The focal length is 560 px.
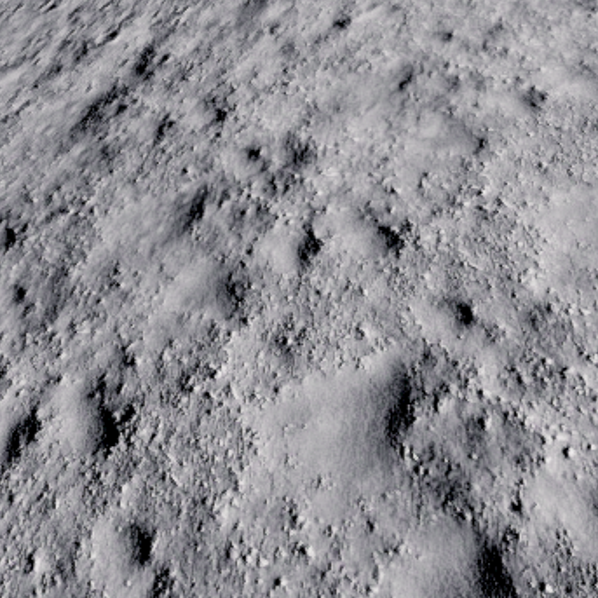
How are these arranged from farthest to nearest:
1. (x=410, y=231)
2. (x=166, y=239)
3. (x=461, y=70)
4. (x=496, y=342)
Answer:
(x=461, y=70) > (x=166, y=239) > (x=410, y=231) > (x=496, y=342)

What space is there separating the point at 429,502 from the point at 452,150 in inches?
194

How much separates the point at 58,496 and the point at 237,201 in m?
4.59

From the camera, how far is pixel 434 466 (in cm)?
545

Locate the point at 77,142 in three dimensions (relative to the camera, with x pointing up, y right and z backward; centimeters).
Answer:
(290, -408, -968)

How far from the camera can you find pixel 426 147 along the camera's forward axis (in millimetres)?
8249

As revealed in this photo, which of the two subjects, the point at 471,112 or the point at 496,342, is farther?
the point at 471,112

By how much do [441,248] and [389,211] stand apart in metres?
0.90

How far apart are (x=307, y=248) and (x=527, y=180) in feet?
9.52

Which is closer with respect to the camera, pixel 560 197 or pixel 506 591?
pixel 506 591

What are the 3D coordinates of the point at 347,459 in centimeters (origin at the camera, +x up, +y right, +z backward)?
(-153, 43, -556)

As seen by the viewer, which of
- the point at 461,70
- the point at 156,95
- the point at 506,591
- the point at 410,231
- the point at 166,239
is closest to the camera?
the point at 506,591

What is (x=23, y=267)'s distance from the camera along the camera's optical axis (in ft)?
25.6

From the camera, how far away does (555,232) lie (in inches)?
276

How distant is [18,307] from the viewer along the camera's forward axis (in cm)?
731

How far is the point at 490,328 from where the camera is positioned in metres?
6.31

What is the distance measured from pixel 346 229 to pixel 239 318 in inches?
74.5

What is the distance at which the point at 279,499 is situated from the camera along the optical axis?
5.37 metres

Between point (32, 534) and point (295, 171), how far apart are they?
229 inches

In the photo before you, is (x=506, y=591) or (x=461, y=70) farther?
(x=461, y=70)

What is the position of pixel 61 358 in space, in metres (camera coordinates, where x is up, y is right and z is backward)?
(-0.75, -3.00, -6.69)

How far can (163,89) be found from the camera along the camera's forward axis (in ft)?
34.0

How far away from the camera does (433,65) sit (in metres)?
9.48
